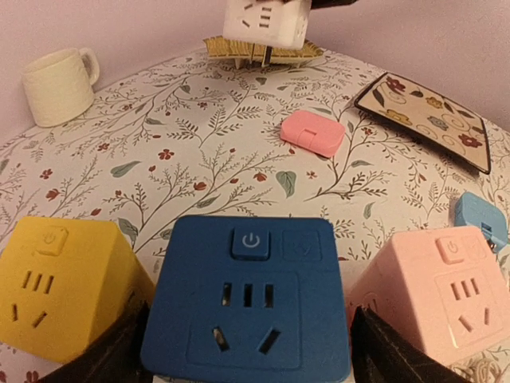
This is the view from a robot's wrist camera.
If the white plug is dragged toward the yellow cube located at (73, 274), which side of the white plug leads, left or right? -> left
Would the blue block located at (252, 313) have to move rightward in the image to sit directly above or below the yellow cube located at (73, 274)? -> no
In 'the pink cube located at (434, 282) is ___ the camera than the white plug', which phrase, farther from or closer to, would make the sentence right? -> closer to
Suppose a camera move to centre the pink cube located at (434, 282) is too large. Which side of centre will the pink cube located at (434, 282) end up on, left or right? -> left
Would the left-right distance between the pink cube located at (434, 282) and the white plug start shrinking if the pink cube located at (434, 282) rolled toward the left of the picture? -> yes
Rotate this image 180 degrees: would the white plug then appear higher than the blue block located at (252, 313)? -> no
